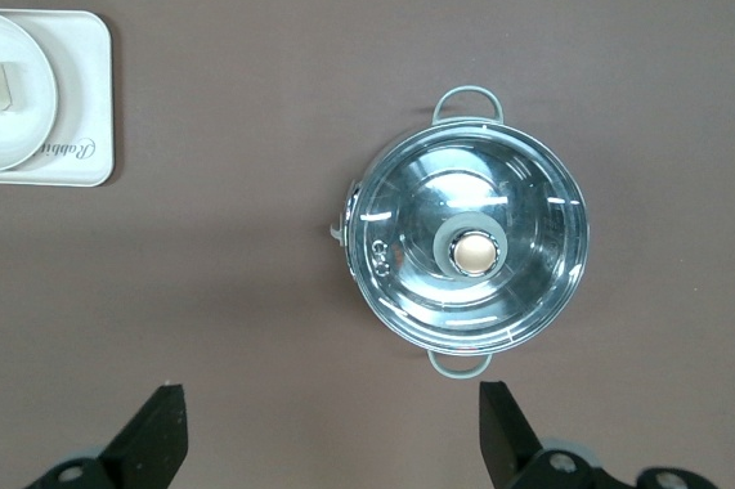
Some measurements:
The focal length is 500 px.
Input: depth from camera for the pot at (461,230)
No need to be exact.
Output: 467 millimeters.
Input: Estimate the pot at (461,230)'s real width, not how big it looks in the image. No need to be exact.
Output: My estimate is 242 millimeters.
